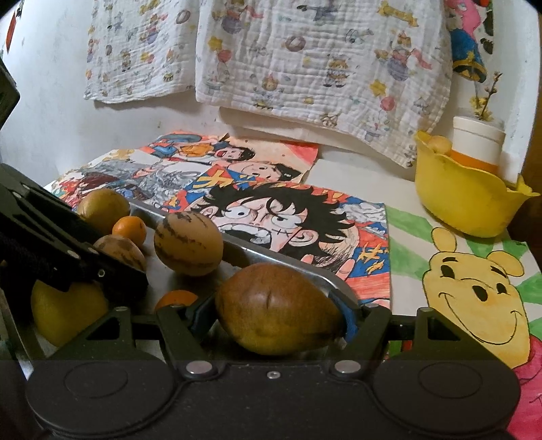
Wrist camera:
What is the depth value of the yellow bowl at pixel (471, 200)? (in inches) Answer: about 9.4 in
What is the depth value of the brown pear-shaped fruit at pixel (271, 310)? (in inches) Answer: about 4.1 in
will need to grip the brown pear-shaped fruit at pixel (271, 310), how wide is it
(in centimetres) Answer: about 5.1 cm
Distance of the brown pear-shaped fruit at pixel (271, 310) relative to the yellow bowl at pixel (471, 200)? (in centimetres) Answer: about 28.5 cm
